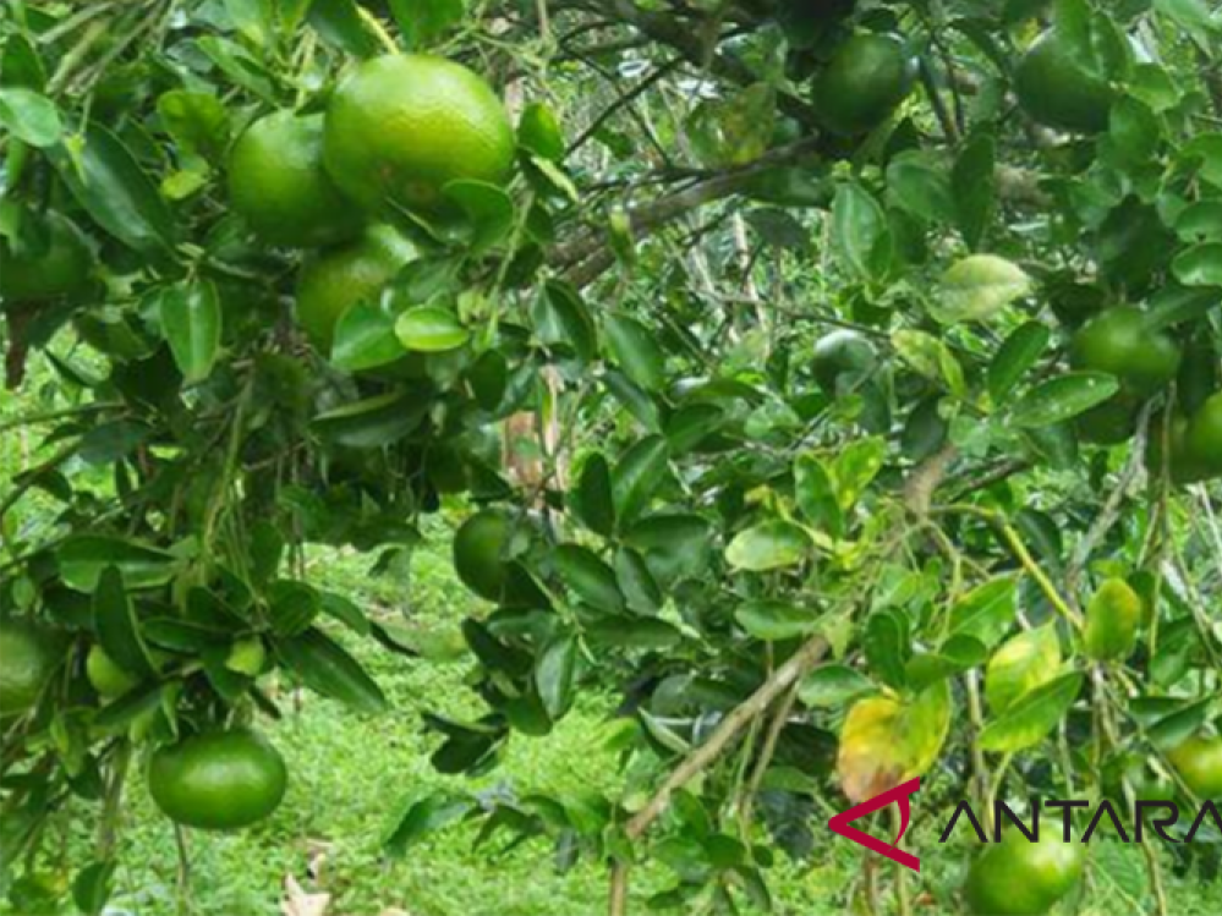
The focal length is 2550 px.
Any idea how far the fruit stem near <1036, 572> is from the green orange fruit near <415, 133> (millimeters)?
I'd say 327mm.
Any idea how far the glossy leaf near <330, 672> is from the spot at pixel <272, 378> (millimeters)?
I'd say 140mm.
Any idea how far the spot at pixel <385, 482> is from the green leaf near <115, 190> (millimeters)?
I'd say 254mm.
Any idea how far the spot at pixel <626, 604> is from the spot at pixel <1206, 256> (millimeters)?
I'd say 308mm.
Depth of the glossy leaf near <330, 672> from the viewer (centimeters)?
Maybe 114.5cm.
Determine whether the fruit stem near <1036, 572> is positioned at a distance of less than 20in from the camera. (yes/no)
No
